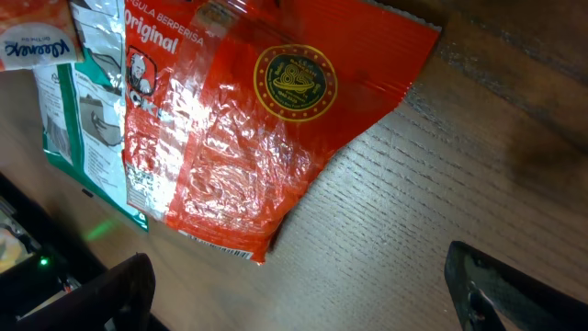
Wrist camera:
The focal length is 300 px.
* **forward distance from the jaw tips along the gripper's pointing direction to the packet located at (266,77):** 3 cm.
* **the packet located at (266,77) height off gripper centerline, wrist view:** Up 6 cm.
